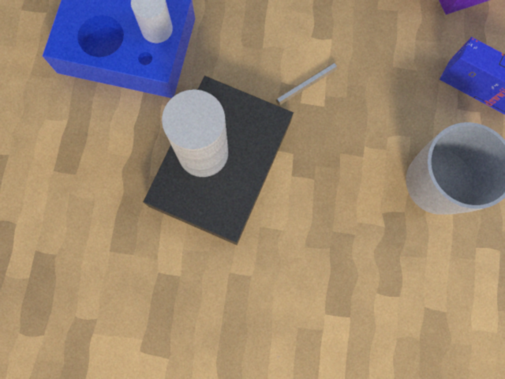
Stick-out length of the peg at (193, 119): 7cm
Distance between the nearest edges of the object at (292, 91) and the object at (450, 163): 9cm
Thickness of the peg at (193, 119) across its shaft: 4cm
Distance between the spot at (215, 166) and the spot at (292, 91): 10cm
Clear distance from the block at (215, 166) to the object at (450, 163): 9cm
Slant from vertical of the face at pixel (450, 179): 90°
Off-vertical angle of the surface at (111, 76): 0°
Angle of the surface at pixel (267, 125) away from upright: 90°
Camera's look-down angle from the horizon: 78°
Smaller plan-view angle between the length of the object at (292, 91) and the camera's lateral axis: 34°
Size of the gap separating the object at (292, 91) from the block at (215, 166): 1cm
